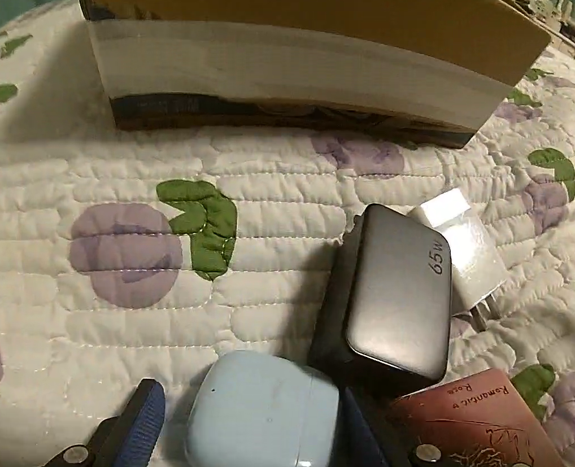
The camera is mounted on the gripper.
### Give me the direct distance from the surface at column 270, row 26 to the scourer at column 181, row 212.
Scourer not visible

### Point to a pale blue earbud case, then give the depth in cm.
column 264, row 440, 8.4 cm

